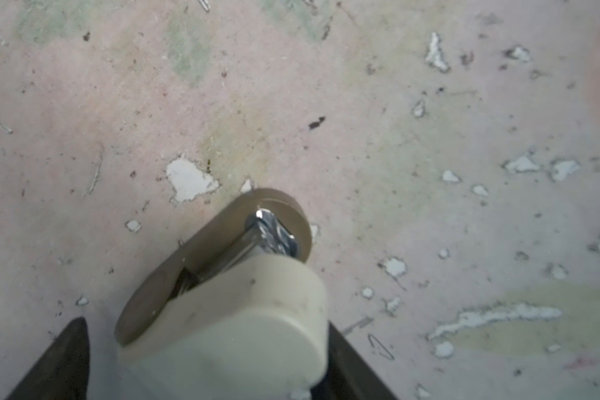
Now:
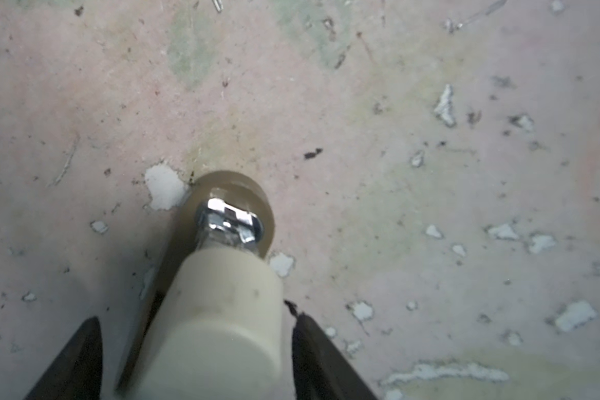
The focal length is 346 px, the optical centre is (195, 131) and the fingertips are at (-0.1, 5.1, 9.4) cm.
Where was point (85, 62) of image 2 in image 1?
[98, 80]
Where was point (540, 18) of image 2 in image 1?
out of view
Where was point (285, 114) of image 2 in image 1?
[284, 91]
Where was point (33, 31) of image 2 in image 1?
[51, 62]
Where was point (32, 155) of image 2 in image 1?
[65, 170]
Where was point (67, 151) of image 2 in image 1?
[95, 161]
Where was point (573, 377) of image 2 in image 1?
out of view
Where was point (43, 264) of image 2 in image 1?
[90, 268]
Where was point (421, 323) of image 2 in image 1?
[457, 270]
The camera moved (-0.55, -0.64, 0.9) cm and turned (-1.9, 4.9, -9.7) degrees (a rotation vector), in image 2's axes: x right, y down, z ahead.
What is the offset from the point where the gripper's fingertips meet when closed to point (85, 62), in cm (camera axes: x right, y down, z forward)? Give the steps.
Same point in image 1: (98, 80)
Lens distortion: small
Corrected for the turn = (98, 80) rotated by (1.9, -4.9, 9.7) degrees = (76, 48)
Parallax in y = 48 - 62 = -14 px
Pixels from centre = 48 - 131 = -83 px
Depth = (focal length * move down - pixels from centre * move ahead) / parallax = (346 * (-0.64) - (-83) * 0.9) / (-14) = (-221.44 - (-74.7)) / (-14) = -146.74 / (-14) = 10.5 cm
Right of the camera ≈ -3.3 cm
Down from the camera ≈ -1.9 cm
Offset = (right, down, depth) - fingertips = (-3.3, -1.9, 10.5) - (-0.1, 5.1, 9.4) = (-3.2, -7.0, 1.1) cm
If I closed now, would that point be between the fingertips? no
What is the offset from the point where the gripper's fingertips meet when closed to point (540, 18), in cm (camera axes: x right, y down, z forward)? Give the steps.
Same point in image 1: out of view, so can't triangulate
Depth by eye ≈ 8.8 cm
Right of the camera ≈ 8.8 cm
Down from the camera ≈ -2.7 cm
Offset = (right, down, depth) - fingertips = (8.8, -2.7, 8.8) - (-0.1, 5.1, 9.4) = (8.9, -7.8, -0.6) cm
If I closed now, would that point be between the fingertips? no
